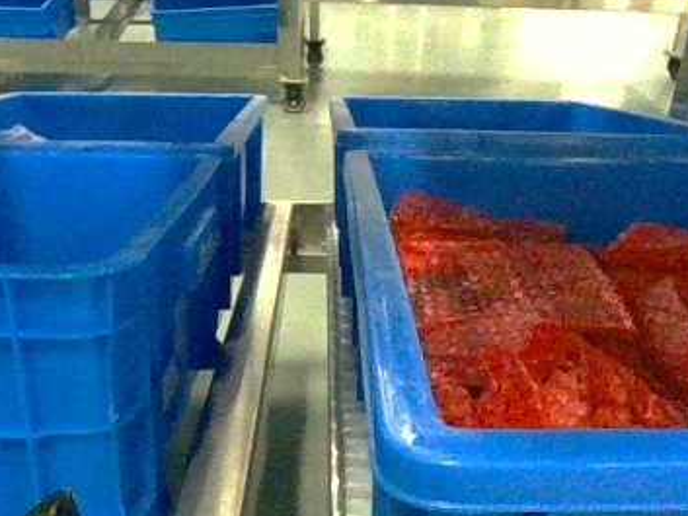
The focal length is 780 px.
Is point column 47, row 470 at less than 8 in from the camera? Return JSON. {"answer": false}
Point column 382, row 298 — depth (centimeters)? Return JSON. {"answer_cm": 28.6}
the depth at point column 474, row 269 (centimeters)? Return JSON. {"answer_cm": 54.4}
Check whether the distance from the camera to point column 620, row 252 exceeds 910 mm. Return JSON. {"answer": false}
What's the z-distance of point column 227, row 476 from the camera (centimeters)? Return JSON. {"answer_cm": 43.8}
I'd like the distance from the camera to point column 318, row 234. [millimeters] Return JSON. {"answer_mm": 1088}
